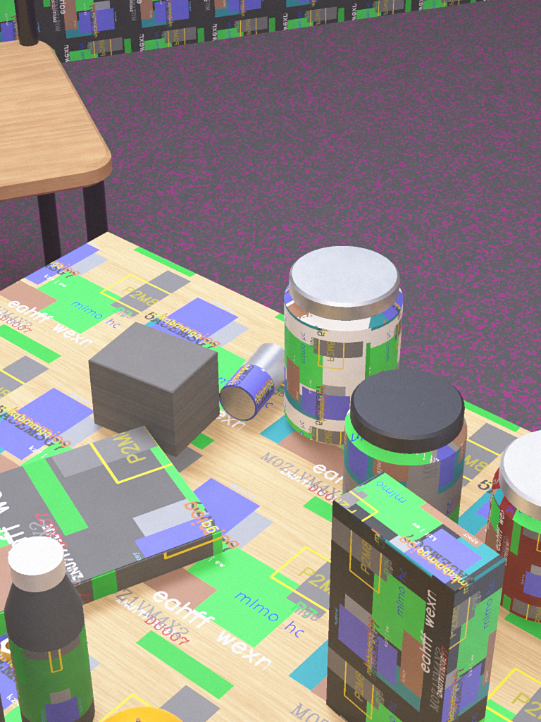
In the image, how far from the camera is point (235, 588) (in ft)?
3.027

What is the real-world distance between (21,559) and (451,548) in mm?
232

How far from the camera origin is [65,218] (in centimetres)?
252.6

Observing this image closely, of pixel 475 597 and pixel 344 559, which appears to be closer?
pixel 475 597

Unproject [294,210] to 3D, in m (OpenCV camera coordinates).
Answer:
(0.044, -0.275, 2.548)

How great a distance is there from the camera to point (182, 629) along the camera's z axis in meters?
0.894

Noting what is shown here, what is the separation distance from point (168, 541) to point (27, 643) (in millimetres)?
175

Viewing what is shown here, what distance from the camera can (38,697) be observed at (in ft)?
2.618

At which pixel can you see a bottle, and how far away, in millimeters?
[47,636], 768 millimeters

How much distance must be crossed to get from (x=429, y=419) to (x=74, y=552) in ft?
0.824

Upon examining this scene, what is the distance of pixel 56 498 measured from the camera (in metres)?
0.965

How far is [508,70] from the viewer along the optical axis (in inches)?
119.35

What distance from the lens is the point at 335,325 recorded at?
973 millimetres

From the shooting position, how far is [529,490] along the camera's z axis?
848mm

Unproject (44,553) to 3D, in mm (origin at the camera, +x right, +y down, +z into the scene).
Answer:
(-124, 105, 762)

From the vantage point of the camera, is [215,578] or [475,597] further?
[215,578]

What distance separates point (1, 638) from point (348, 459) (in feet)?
0.817
